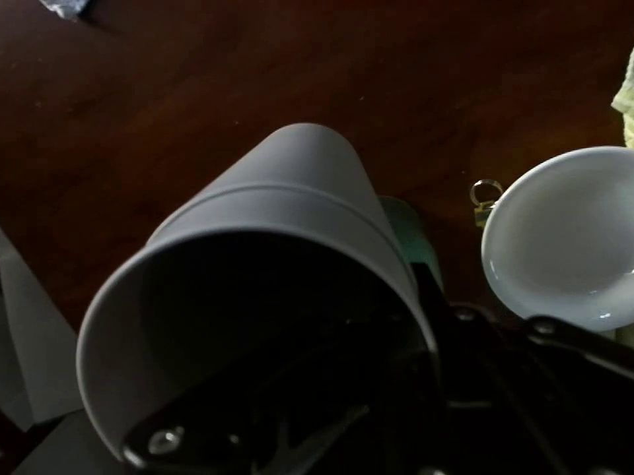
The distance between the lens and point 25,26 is 40 cm.
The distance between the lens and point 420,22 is 35 cm.
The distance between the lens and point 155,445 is 8 cm.
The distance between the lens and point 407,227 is 36 cm.
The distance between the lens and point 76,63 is 40 cm.
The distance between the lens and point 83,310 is 50 cm.
